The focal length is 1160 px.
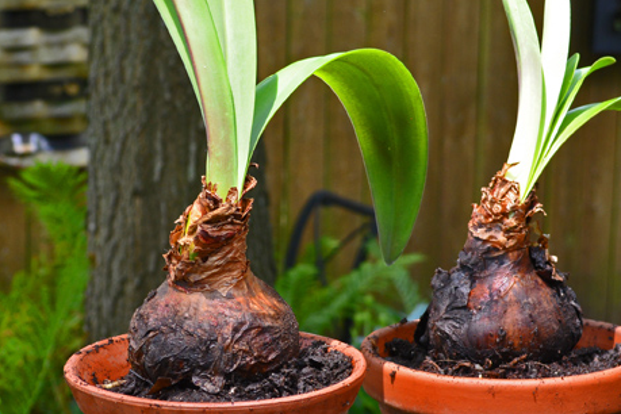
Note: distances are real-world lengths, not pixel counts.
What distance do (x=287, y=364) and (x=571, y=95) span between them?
39 centimetres

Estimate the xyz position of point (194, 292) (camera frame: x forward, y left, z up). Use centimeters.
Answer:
(90, 9, -7)

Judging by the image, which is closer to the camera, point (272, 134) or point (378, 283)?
point (378, 283)

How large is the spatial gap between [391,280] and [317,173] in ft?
2.63

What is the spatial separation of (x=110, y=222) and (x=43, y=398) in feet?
1.52

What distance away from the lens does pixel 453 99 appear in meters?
4.10

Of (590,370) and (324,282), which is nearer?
(590,370)

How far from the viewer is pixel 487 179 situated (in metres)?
4.11

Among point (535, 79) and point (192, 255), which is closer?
point (192, 255)

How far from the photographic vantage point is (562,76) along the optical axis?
3.48 feet

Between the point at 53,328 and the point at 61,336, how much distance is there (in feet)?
0.43

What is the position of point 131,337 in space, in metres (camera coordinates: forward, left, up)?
(0.91, 0.14, -0.10)

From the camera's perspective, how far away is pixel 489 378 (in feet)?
3.24

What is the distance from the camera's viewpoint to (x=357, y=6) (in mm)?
3919

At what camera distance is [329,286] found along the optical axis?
316 centimetres

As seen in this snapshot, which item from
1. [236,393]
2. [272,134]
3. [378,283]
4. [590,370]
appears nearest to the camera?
[236,393]

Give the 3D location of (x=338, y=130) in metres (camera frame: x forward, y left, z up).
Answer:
(3.90, -0.09, 0.25)

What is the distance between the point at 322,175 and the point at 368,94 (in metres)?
2.90

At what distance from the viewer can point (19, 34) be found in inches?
140

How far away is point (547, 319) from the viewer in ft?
3.41

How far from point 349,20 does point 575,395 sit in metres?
3.06

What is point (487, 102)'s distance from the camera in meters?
4.15

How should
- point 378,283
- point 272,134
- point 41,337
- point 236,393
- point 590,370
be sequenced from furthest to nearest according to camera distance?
point 272,134, point 378,283, point 41,337, point 590,370, point 236,393
